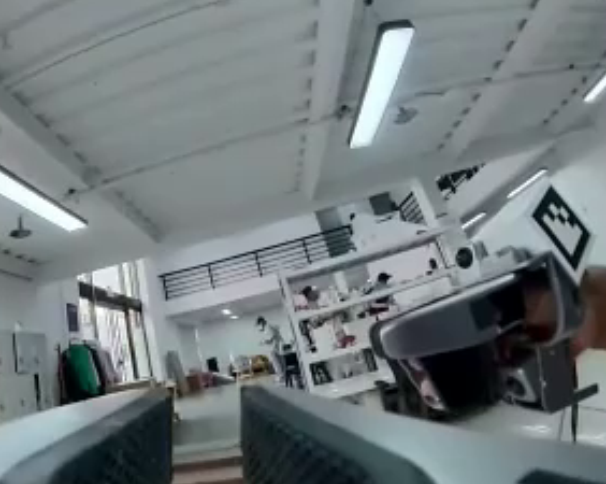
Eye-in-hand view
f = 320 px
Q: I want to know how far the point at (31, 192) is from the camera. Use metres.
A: about 1.602 metres
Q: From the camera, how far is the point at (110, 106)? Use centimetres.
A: about 172.5 centimetres
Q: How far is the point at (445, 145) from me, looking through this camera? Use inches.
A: about 167.0 inches
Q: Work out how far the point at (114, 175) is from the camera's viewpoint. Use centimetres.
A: about 240.4 centimetres
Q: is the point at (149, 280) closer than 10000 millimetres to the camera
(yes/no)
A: yes
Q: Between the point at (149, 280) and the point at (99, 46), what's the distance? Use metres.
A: about 4.649 metres
